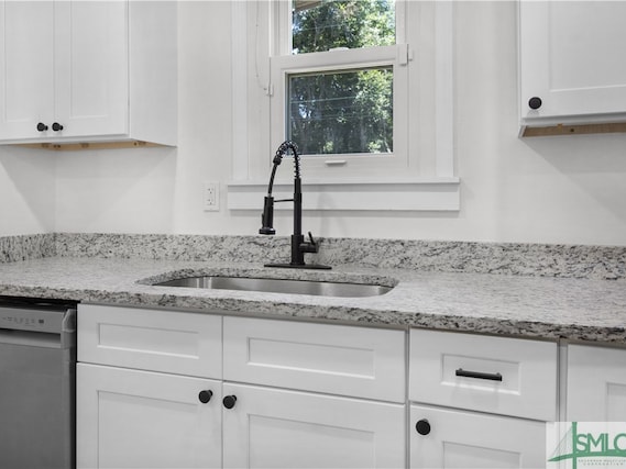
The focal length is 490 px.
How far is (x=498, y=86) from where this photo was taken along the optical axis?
170 cm

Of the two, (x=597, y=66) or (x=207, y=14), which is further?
(x=207, y=14)

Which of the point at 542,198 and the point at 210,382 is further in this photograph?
the point at 542,198

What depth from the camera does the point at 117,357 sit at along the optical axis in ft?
4.51

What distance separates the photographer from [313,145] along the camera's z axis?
196cm

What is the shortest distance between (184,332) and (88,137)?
3.18 feet

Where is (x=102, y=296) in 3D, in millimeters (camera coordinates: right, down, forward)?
(-587, 172, 1354)

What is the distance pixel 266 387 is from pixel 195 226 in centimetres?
100

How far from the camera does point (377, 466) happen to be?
1151mm

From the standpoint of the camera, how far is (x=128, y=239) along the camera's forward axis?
83.7 inches

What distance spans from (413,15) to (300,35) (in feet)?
1.52

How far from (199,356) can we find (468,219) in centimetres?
103

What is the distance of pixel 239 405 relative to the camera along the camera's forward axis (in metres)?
1.26

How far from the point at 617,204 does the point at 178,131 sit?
1.67 metres

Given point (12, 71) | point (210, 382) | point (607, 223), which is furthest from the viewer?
point (12, 71)

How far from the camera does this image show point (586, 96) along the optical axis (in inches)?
52.6

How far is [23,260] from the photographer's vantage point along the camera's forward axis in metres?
2.05

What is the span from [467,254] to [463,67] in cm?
66

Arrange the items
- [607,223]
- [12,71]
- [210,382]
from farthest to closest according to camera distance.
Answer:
[12,71] > [607,223] > [210,382]

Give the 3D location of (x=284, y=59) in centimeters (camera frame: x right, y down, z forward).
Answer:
(-12, -70, 196)

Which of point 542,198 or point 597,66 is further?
point 542,198

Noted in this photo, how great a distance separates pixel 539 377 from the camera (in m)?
1.04

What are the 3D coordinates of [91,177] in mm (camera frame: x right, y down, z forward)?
(-1003, -259, 2199)
